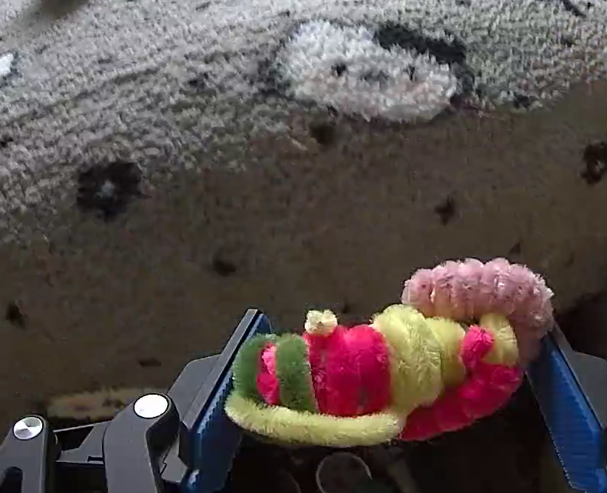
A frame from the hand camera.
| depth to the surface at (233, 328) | 200 mm. |
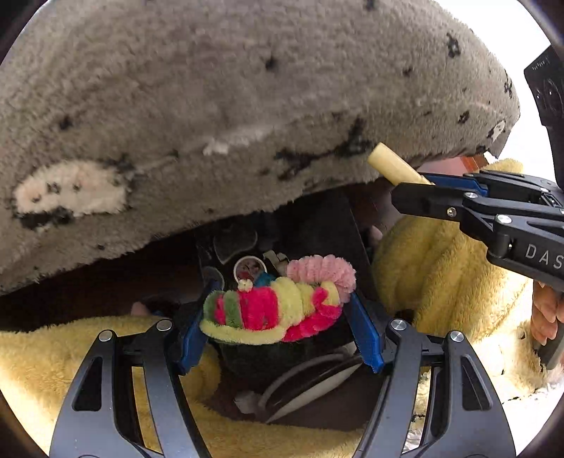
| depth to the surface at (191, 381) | 185 mm. |
